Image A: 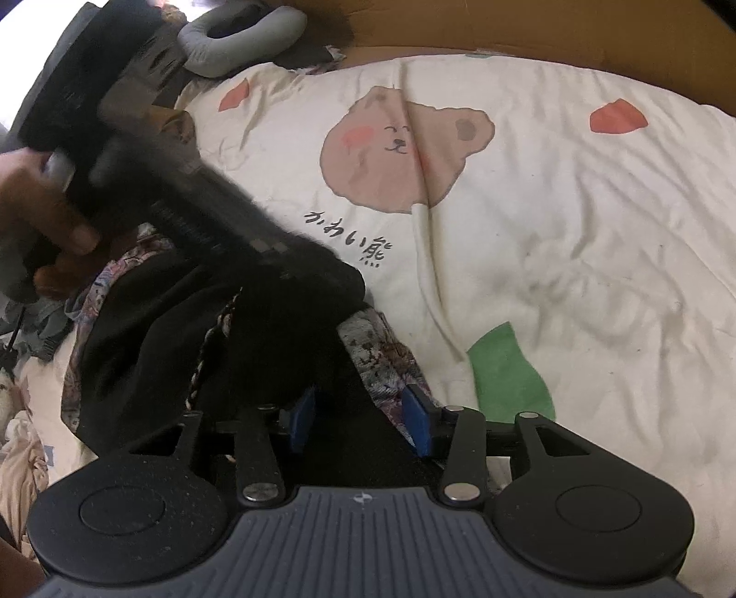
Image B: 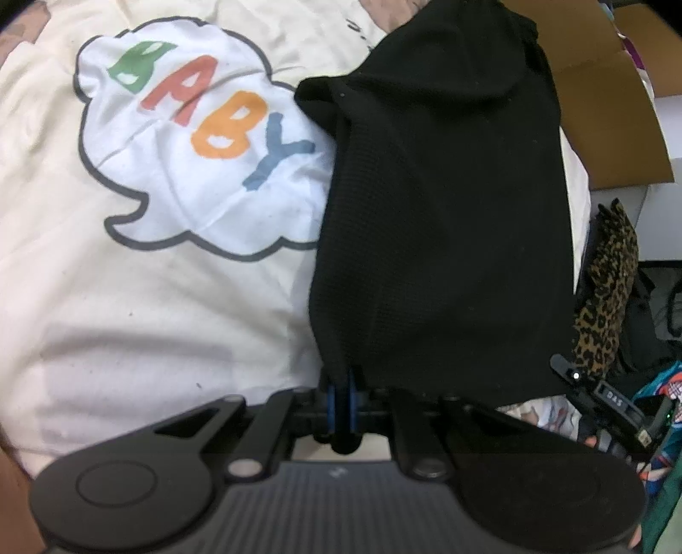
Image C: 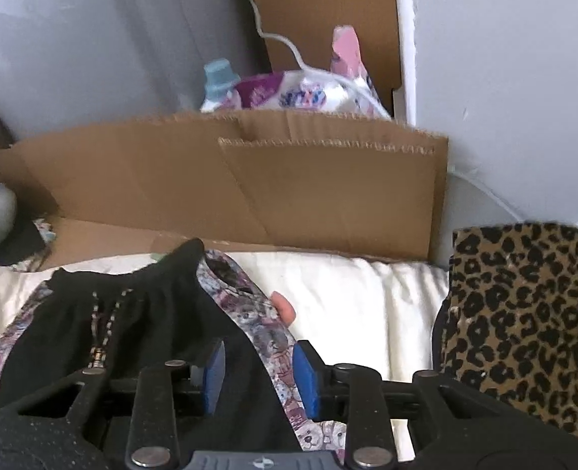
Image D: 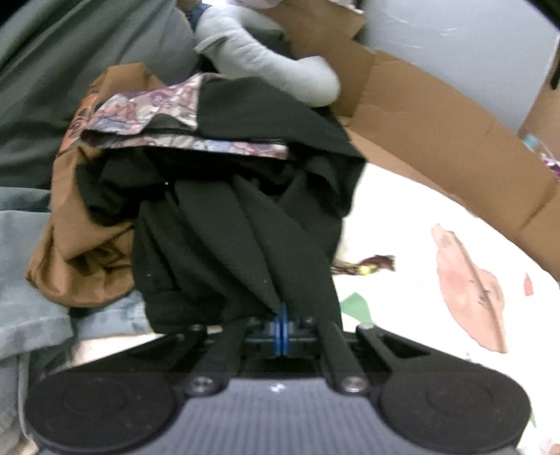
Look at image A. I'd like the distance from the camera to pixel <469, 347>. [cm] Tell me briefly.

Somewhere near 19.7 cm.

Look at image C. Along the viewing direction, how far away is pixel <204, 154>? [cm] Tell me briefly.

Roughly 47.6 cm.

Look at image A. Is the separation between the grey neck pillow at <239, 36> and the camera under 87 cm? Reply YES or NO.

YES

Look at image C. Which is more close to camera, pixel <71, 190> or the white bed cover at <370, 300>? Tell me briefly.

The white bed cover at <370, 300>, I think.

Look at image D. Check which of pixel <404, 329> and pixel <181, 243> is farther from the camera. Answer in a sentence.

Pixel <404, 329> is further away.

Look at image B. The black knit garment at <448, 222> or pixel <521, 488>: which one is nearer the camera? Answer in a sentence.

That would be pixel <521, 488>.

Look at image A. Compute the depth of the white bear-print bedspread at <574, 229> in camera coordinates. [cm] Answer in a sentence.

The depth is 20.2 cm.

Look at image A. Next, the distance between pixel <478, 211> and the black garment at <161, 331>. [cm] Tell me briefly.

approx 27.3 cm

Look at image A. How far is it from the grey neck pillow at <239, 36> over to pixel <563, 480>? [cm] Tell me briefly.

Close to 76.0 cm.

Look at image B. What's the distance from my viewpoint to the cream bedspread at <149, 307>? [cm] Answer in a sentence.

It's 13.2 cm away.

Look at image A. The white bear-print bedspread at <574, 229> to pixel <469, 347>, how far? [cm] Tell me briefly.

Estimated: 11.4 cm.

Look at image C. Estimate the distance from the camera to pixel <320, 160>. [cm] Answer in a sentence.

That's 38.0 cm.

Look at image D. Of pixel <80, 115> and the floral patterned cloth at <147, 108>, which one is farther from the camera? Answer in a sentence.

Pixel <80, 115> is deeper.

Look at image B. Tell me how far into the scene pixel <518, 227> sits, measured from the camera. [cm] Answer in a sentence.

The camera is 29.0 cm from pixel <518, 227>.

